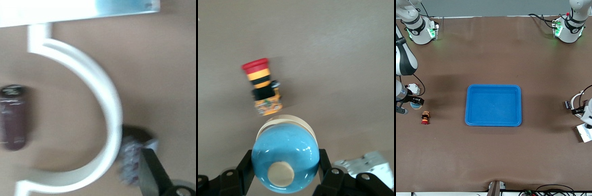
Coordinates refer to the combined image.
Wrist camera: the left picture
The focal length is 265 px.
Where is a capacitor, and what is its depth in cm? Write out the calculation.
Location: (12, 117)
Edge pixels: (11, 84), (11, 149)
Size in the image = 149 - 84 = 65 px
Actual size ≈ 6.5 cm
Distance from the camera = focal length * actual size / size in the image = 265 * 6.5 / 65 = 26.5 cm
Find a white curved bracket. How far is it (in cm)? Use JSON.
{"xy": [111, 107], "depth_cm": 22.9}
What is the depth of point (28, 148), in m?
0.295
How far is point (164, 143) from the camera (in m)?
0.256
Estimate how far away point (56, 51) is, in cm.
22.4
